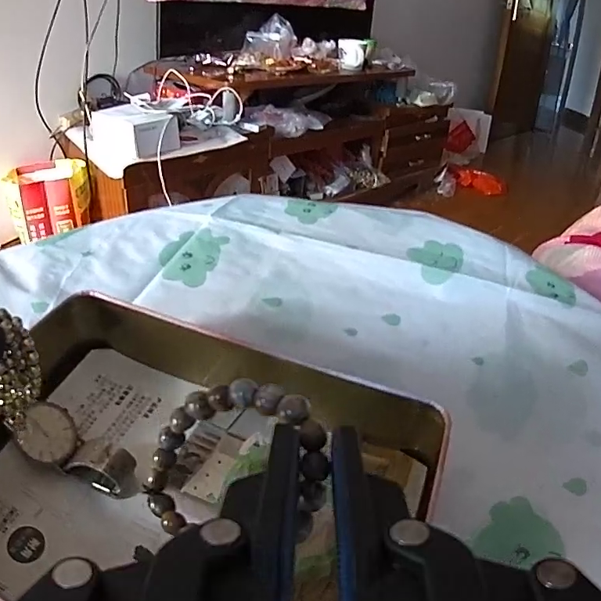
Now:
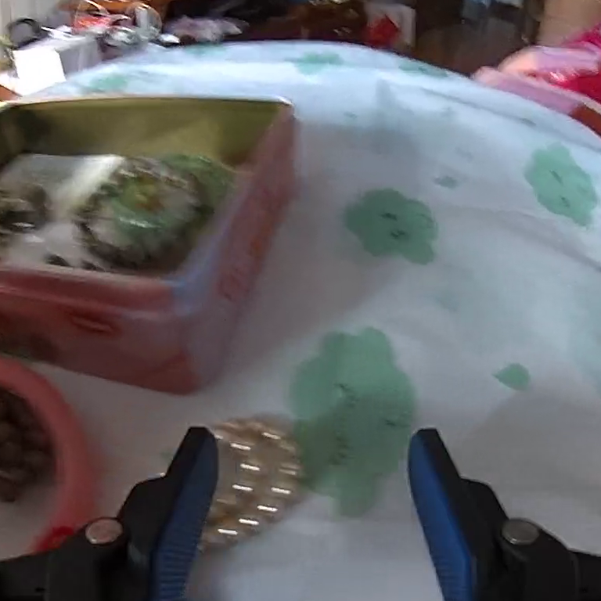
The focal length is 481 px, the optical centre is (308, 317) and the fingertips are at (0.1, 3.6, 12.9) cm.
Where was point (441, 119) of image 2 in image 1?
[571, 375]
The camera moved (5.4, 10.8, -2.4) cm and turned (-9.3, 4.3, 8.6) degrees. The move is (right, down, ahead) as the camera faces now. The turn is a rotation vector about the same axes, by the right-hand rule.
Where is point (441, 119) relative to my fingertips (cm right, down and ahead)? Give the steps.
Match in image 1: (571, 375)
Lens distortion: too large to triangulate
Estimated depth ≈ 30.7 cm
Right of the camera ≈ 9.3 cm
Down from the camera ≈ -13.8 cm
Offset = (right, down, depth) − fingertips = (9.3, -13.8, 30.7) − (0.1, 3.6, 12.9) = (9.2, -17.4, 17.8) cm
Is that point where the fingertips would close? no
